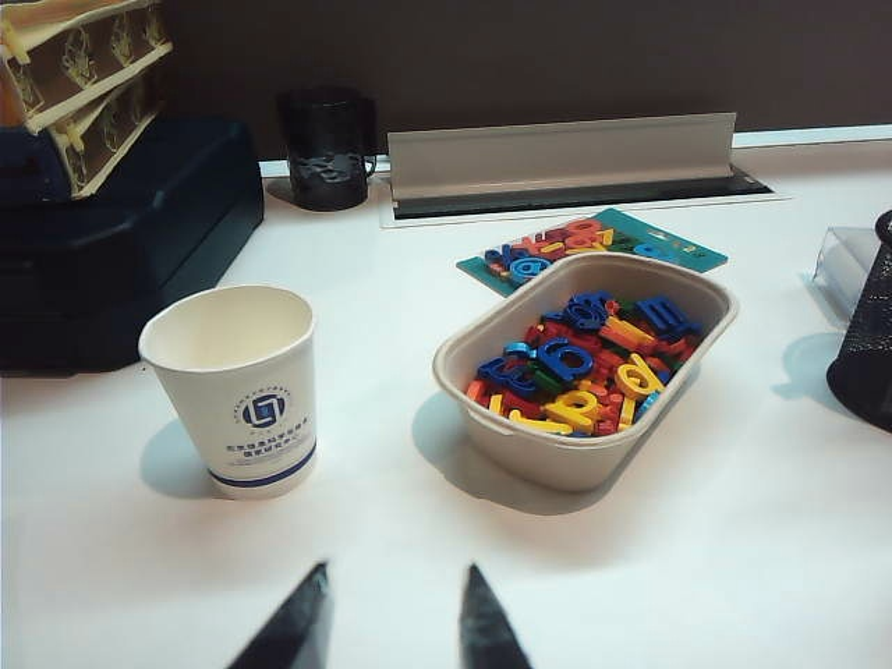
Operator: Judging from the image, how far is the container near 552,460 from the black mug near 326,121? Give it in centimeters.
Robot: 41.7 centimeters
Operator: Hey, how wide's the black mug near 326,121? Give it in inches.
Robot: 3.6 inches
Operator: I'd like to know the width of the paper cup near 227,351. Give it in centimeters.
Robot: 6.2 centimeters
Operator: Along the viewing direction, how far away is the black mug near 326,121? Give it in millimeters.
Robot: 576 millimeters
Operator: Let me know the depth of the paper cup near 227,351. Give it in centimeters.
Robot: 31.8 centimeters
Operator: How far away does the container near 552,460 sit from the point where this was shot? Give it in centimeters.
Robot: 28.4 centimeters
